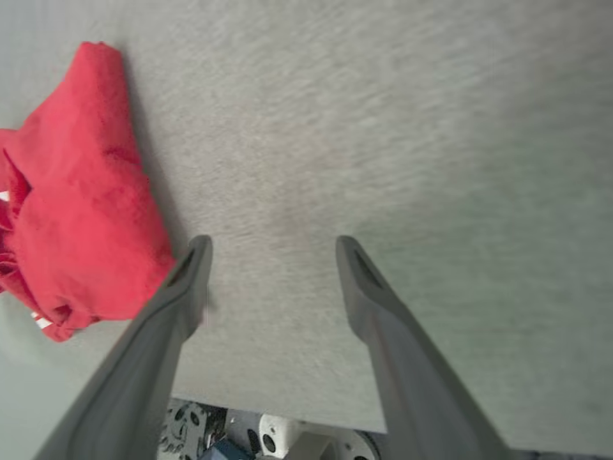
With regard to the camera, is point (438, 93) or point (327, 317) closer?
point (438, 93)

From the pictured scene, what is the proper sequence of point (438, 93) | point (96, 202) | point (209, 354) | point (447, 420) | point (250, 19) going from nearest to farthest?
1. point (447, 420)
2. point (438, 93)
3. point (250, 19)
4. point (96, 202)
5. point (209, 354)

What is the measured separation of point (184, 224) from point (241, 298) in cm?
4.9

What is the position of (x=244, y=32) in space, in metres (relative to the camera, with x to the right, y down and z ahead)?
(-0.025, -0.079, 0.121)

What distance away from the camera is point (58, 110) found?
150 millimetres

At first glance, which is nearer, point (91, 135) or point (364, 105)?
point (364, 105)

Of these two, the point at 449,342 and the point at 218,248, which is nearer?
the point at 449,342

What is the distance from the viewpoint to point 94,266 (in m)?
0.154

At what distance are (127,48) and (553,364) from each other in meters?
0.225

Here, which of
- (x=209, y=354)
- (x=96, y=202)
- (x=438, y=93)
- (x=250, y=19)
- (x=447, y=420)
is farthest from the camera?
(x=209, y=354)

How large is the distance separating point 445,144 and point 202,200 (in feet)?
0.348

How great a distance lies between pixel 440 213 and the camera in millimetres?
106

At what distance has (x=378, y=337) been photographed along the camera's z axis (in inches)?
2.99

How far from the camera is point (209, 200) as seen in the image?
148 millimetres

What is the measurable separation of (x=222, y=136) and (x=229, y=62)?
30 millimetres

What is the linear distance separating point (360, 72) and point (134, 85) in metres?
0.123

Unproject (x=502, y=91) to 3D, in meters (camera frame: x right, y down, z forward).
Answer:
(0.054, -0.039, 0.092)

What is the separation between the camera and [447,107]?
98mm

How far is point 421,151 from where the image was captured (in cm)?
10.4

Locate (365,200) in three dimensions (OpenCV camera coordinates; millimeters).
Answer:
(21, -11, 116)

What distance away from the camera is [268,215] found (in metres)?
0.135

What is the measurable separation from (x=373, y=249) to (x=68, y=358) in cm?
33.9

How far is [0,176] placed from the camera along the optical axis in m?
0.214
